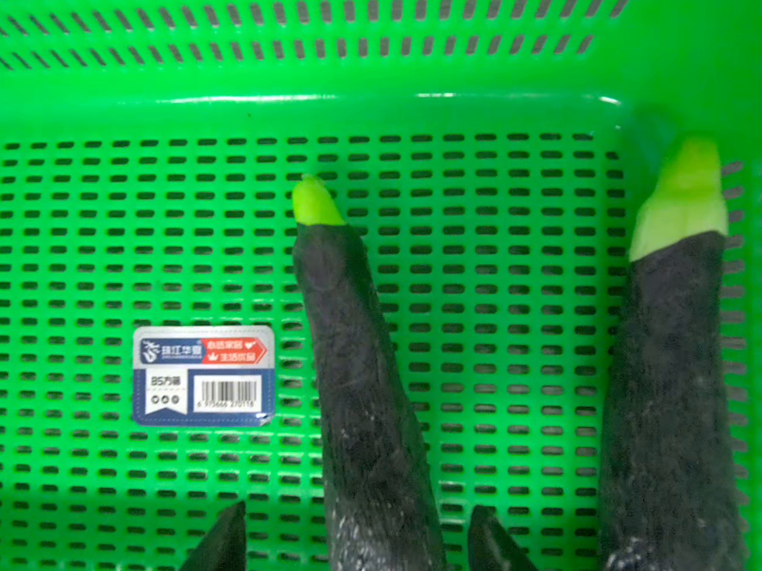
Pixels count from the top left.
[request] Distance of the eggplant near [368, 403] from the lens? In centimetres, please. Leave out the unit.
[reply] 10.0
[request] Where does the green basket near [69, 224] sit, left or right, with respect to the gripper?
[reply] left
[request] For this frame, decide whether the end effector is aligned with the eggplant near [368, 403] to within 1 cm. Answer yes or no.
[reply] No.
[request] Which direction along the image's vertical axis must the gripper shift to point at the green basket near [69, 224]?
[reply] up
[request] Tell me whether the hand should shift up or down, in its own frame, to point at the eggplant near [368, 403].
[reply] up
